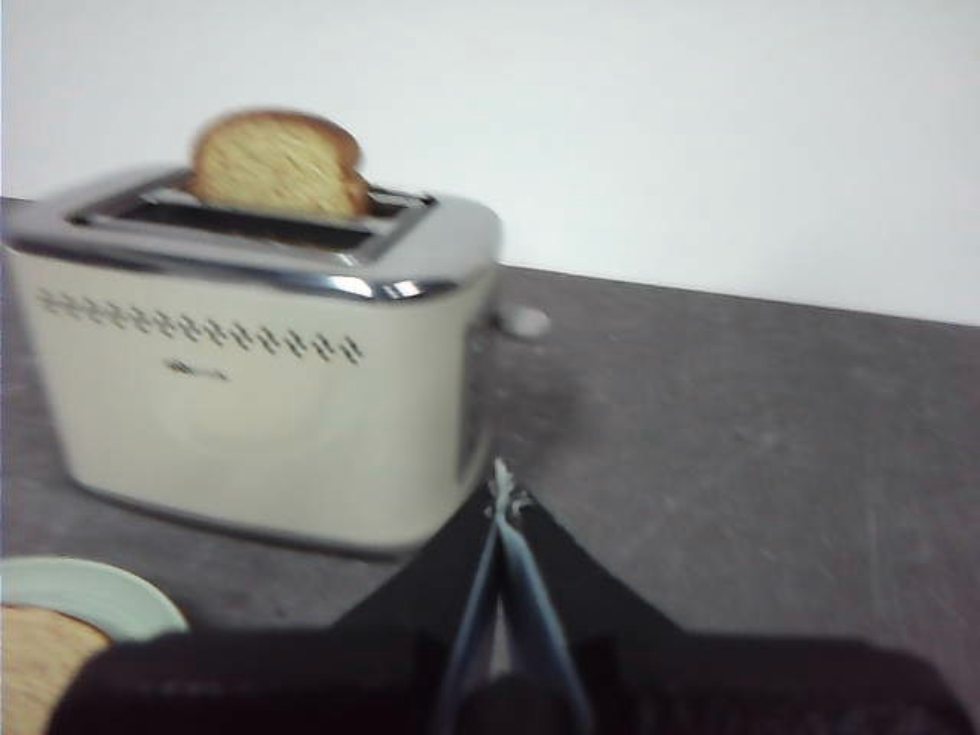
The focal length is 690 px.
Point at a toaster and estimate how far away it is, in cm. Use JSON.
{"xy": [253, 375], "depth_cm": 33.7}
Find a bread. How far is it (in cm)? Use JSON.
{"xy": [31, 660], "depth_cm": 30.7}
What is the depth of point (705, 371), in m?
0.623
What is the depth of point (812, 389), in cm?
60.6
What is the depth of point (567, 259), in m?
0.796
